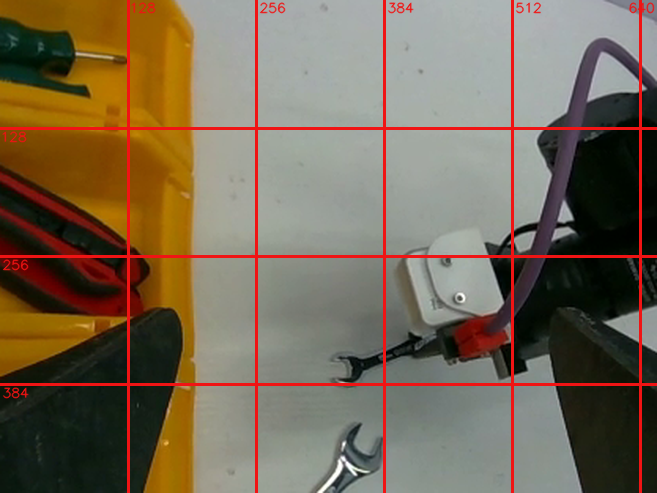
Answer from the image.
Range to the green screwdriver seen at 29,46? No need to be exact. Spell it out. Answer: Thirty-nine centimetres
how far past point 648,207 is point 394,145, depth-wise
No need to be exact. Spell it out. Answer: Twenty-six centimetres
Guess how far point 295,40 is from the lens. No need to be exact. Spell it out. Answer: Fifty-three centimetres
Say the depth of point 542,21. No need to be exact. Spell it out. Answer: Seventy-two centimetres
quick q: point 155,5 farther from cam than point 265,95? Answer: No
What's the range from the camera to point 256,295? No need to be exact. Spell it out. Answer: Forty-three centimetres
